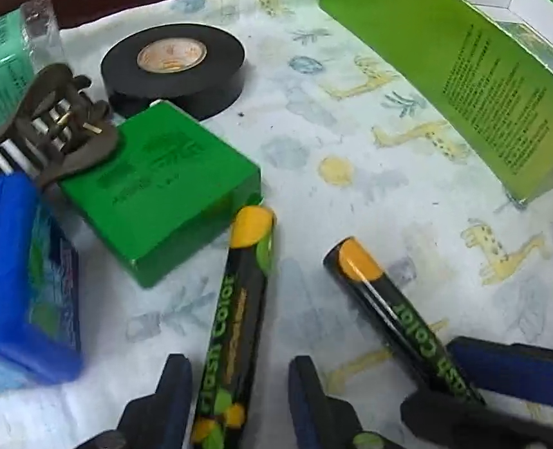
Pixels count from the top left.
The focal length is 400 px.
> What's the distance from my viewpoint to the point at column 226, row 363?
11.0 cm.
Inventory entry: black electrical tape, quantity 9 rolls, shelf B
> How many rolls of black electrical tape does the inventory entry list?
9 rolls
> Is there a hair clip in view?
Yes, there is.
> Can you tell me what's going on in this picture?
Black gripper fingers are over a cloth with animal prints, among two dark sticks with yellow ends, a roll of black tape, a hair clip and some green and blue items.
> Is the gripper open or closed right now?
The gripper is open.
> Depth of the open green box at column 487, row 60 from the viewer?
Maybe 16.6 cm.
